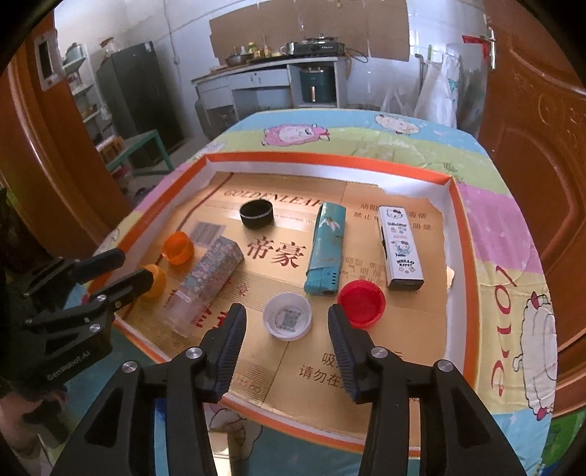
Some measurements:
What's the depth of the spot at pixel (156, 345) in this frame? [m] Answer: 0.144 m.
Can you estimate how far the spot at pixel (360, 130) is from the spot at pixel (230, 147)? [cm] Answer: 22.7 cm.
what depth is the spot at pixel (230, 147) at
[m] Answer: 0.356 m.
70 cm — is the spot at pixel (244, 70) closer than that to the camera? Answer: No.
